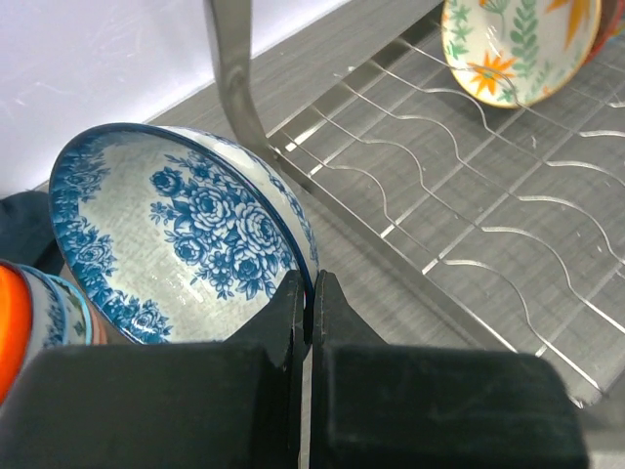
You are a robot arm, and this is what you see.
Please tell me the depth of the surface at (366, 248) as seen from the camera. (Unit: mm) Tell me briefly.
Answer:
Along the camera's viewing axis, the surface at (366, 248) is 333 millimetres out.
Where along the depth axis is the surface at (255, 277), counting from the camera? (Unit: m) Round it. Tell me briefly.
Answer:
In this image, the depth of the surface at (255, 277) is roughly 0.17 metres.
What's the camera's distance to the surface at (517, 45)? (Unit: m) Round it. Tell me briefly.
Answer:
The distance between the lens and the surface at (517, 45) is 0.31 metres.
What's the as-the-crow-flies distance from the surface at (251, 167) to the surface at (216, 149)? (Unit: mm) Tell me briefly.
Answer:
Going straight from the surface at (251, 167) to the surface at (216, 149) covers 12 millimetres.
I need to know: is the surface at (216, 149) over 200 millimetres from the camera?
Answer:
No.
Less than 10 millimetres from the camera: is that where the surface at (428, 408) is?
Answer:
No.
